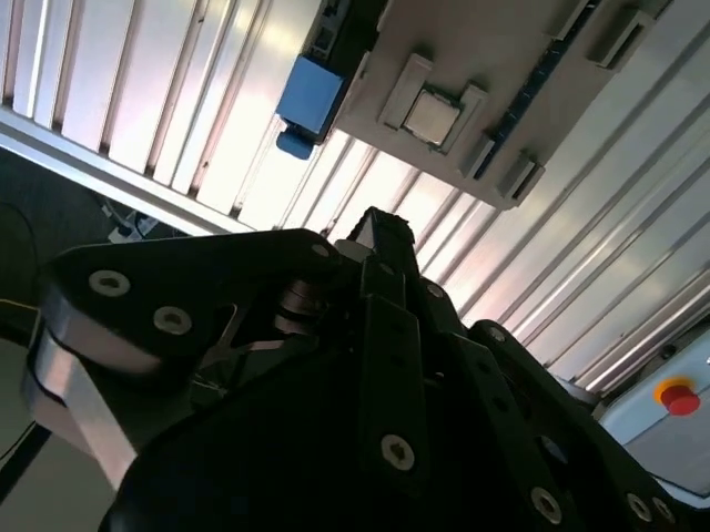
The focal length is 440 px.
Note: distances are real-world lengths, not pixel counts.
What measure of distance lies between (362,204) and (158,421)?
326 mm

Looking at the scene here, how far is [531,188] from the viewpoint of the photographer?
13.36 inches

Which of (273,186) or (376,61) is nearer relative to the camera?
(376,61)

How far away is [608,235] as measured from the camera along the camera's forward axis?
0.387 metres

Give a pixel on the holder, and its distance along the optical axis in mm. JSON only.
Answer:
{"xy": [466, 33], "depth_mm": 304}

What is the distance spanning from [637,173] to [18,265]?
1744 millimetres

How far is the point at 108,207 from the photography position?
4.301 feet

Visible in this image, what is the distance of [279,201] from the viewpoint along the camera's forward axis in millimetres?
388

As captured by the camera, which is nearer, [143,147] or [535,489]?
[535,489]

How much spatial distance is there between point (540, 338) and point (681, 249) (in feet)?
0.489

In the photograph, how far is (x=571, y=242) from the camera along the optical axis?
0.393 metres

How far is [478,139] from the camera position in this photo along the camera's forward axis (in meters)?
0.340

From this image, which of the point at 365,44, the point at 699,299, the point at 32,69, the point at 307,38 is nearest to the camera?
the point at 365,44

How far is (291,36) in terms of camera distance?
0.318 meters

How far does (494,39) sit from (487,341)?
0.264 metres

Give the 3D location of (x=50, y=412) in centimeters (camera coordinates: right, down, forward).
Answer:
(-5.9, 2.9, 8.5)

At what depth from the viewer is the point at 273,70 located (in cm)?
33.1

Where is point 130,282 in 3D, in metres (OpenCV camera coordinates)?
(-0.040, 0.003, 0.078)
